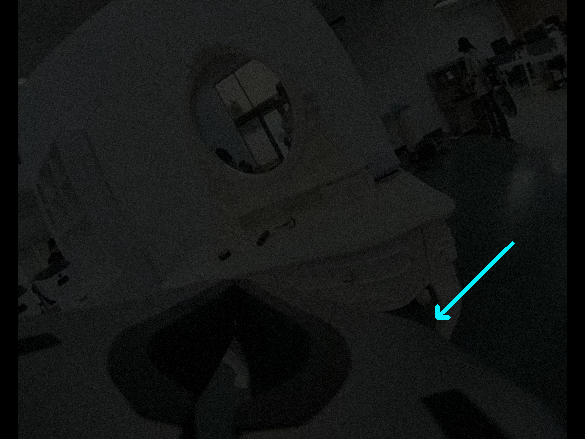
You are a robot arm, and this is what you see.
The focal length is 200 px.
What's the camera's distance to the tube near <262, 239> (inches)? approximately 27.0 inches
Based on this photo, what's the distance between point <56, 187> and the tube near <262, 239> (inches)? approximately 72.1 inches
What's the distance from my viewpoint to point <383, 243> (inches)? approximately 18.2 inches
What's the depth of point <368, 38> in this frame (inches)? approximately 92.4 inches
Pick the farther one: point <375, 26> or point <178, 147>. point <375, 26>
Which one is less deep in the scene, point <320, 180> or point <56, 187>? point <320, 180>
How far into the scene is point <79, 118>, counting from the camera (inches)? approximately 32.4 inches
